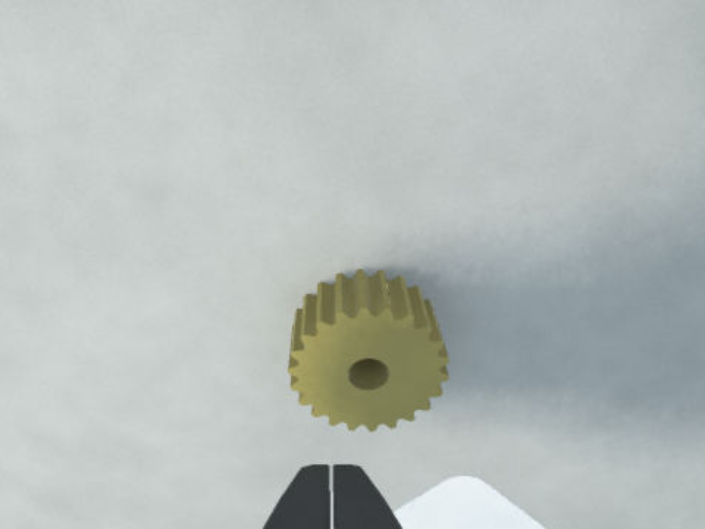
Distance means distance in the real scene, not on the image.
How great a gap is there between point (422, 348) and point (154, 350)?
0.09 m

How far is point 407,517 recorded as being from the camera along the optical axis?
218 mm

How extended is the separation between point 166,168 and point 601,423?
174 millimetres

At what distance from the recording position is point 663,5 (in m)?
0.13

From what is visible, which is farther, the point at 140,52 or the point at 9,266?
the point at 9,266

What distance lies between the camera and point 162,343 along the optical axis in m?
0.17

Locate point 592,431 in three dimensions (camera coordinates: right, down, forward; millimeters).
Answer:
(88, 61, 196)

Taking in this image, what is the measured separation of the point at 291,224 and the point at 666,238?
109mm

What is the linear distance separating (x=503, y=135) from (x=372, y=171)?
0.116 ft

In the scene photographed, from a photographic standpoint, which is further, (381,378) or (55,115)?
(381,378)

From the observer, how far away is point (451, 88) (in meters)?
0.13

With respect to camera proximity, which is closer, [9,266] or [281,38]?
[281,38]

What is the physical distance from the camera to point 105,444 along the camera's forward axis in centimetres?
19.2

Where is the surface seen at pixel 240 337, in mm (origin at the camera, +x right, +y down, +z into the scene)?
(-37, 24, 169)

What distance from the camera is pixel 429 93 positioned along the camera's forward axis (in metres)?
0.13

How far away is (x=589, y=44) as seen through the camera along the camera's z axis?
0.426 feet

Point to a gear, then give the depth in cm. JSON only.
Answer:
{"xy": [360, 335], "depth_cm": 14.4}

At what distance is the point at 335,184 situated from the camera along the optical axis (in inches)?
5.69
